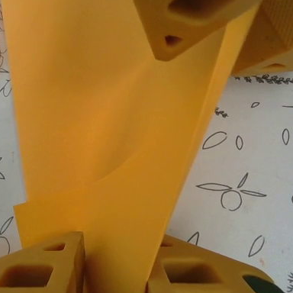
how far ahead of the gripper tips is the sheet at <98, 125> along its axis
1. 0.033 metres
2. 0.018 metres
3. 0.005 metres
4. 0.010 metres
1
